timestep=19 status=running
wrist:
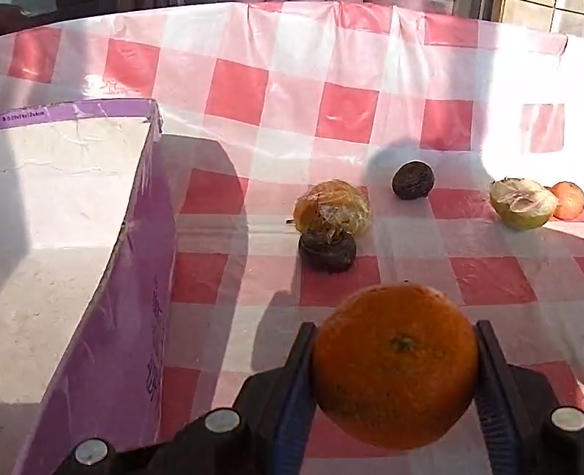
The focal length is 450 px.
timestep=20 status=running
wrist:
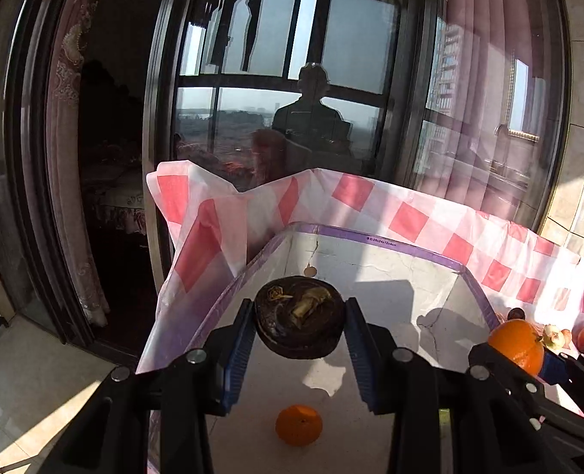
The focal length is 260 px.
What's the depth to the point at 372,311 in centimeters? 36.3 centimetres.
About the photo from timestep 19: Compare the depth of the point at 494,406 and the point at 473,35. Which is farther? The point at 473,35.
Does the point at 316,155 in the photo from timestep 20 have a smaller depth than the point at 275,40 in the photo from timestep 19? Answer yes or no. No.
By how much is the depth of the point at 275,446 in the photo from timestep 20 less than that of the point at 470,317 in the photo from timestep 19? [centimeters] 9.8 centimetres.
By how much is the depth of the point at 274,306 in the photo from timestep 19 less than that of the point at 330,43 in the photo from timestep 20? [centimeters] 15.0 centimetres.
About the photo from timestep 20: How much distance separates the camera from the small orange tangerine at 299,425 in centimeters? 18.5 centimetres.
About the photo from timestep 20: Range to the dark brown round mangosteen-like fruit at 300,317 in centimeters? 10.3 centimetres.
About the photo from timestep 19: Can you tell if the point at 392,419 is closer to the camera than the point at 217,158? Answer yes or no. Yes.
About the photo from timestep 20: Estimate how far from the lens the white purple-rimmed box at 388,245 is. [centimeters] 32.9 centimetres.
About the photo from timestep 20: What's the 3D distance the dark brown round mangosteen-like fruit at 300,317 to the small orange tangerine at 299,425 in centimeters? 15.3 centimetres.
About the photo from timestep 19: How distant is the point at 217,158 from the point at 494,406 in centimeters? 38.2 centimetres.
